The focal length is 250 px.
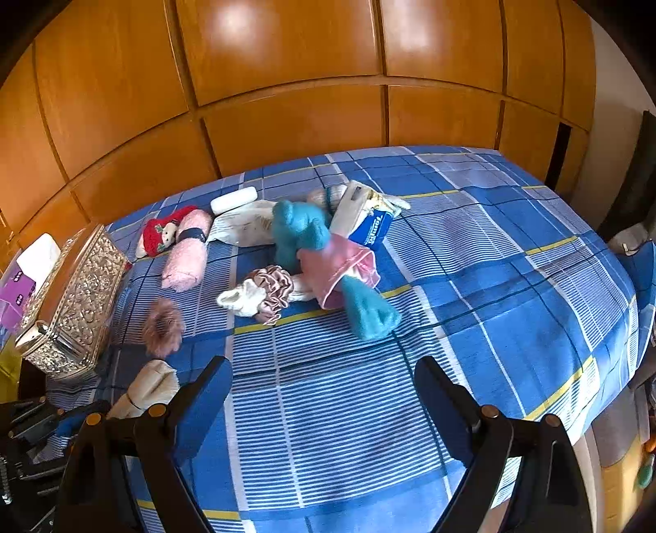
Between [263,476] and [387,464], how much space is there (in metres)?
0.082

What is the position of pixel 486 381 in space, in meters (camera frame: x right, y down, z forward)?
(0.127, 0.073, 0.154)

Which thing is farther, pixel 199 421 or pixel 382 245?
pixel 382 245

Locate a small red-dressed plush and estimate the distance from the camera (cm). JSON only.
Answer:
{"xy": [162, 236], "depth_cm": 29.8}

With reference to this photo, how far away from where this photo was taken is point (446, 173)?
38.2 centimetres

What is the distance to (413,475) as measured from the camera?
0.121m

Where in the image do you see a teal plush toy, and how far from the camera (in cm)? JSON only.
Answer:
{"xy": [304, 234], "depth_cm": 20.2}

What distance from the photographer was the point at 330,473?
13.0 centimetres

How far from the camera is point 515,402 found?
13.7cm

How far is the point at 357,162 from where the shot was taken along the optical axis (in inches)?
16.85

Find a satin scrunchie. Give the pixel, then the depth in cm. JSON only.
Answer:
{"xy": [269, 297], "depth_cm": 18.8}

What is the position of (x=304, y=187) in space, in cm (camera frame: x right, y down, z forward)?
(-2.9, -15.9, 38.1)

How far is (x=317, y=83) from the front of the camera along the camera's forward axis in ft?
1.242

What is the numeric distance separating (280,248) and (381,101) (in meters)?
0.447

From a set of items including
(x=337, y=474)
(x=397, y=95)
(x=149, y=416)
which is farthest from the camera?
(x=397, y=95)

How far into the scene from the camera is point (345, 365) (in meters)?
0.180

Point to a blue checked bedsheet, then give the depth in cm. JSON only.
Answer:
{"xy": [492, 287], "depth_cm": 21.2}

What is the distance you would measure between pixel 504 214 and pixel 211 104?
21.74 inches

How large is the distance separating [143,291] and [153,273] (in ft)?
0.115

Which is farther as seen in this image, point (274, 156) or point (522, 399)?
point (274, 156)

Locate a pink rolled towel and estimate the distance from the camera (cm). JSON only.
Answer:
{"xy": [185, 258], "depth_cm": 23.8}

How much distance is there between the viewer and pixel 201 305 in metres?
0.240
